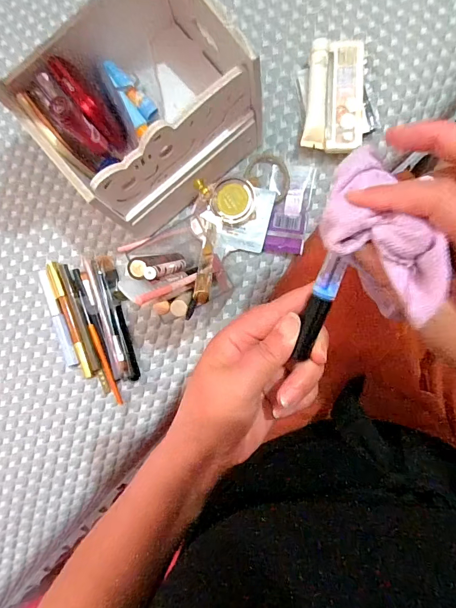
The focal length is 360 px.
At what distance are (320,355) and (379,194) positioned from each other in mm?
107

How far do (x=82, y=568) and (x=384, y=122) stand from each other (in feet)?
1.63

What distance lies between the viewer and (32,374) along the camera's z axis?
426 millimetres

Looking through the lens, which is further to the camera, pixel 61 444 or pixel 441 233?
pixel 61 444

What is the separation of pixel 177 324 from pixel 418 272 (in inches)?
11.01

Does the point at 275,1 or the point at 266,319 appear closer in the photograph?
the point at 266,319

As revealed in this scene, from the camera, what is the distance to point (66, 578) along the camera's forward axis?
0.28 meters

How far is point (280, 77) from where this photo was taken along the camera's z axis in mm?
409

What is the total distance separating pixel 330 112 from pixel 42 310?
1.282 feet

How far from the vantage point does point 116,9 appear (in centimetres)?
31.3

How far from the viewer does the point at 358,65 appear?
378 mm

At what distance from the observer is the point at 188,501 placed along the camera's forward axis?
0.26 m

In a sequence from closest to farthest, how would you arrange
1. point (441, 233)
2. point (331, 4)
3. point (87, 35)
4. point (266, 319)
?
point (441, 233) → point (266, 319) → point (87, 35) → point (331, 4)

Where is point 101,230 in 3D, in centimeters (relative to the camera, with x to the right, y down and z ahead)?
(-15.1, -8.7, 43.1)

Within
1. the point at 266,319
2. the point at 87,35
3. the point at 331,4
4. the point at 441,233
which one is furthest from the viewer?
the point at 331,4

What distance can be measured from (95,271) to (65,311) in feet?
0.18

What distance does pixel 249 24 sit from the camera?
41.6cm

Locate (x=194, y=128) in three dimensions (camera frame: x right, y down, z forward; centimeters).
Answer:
(-2.9, -15.4, 31.7)

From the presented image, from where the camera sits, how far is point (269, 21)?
1.353 feet

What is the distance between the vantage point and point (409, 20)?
1.286 ft

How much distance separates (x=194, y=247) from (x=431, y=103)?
307 mm

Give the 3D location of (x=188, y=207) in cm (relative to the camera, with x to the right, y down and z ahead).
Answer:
(-4.6, -11.3, 42.1)

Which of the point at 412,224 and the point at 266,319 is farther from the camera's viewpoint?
the point at 266,319
